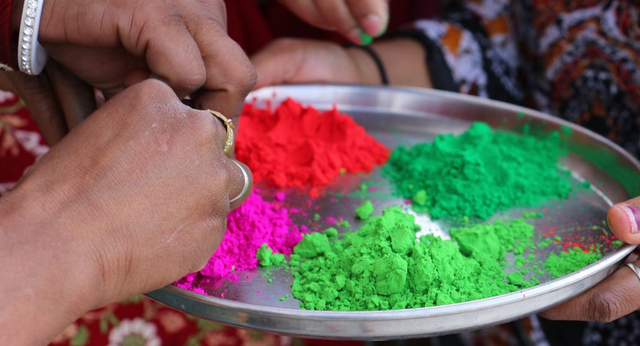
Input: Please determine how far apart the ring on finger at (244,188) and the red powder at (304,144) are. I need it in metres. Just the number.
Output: 0.115
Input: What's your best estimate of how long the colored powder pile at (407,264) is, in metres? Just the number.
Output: 0.118
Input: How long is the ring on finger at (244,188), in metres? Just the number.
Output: 0.019
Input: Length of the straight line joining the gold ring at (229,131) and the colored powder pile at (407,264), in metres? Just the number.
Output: 0.109
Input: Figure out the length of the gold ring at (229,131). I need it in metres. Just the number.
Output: 0.022
